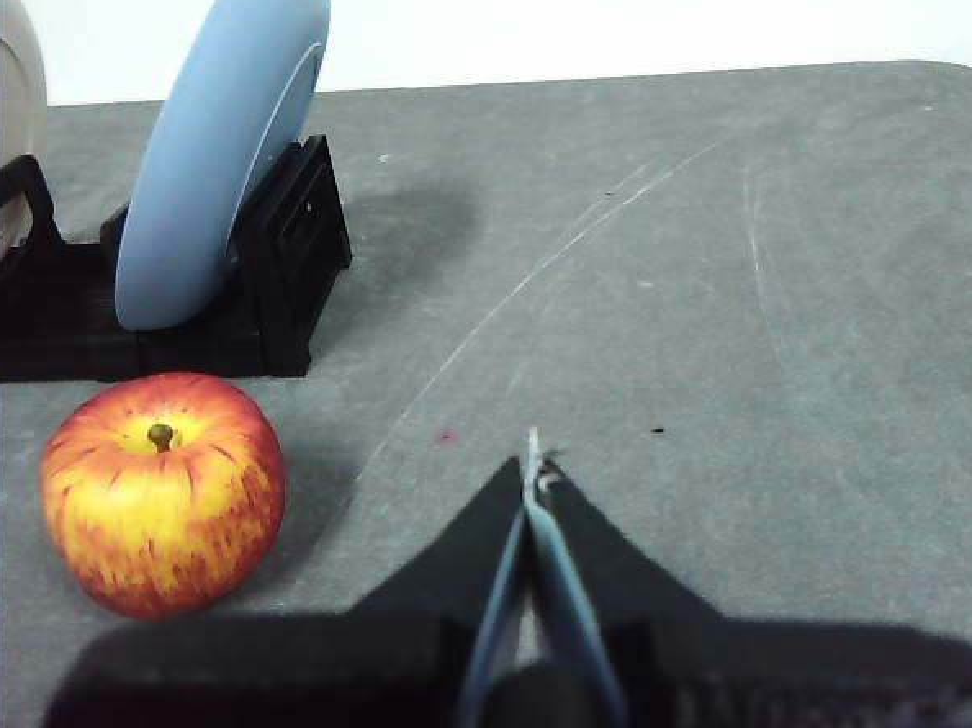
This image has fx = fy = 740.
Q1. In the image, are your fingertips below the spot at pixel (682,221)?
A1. yes

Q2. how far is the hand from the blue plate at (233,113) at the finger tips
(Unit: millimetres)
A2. 202 millimetres

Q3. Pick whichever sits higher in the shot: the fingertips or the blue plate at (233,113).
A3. the blue plate at (233,113)

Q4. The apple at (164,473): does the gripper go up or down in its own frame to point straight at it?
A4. down

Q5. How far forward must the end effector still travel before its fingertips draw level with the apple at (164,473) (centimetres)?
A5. 7 centimetres

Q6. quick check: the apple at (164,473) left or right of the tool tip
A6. left

